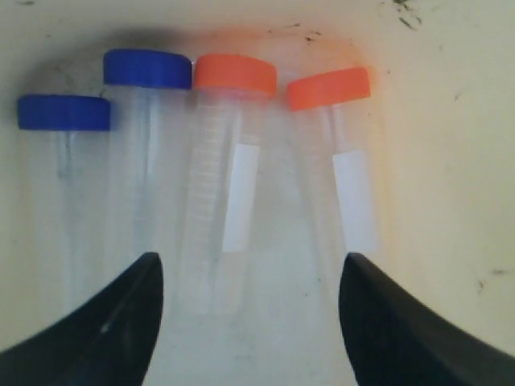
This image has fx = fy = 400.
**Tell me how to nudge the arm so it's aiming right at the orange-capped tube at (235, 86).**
Go 0.007m to the left and 0.050m up.

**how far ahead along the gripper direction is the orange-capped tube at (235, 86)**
Something like 0.060m.

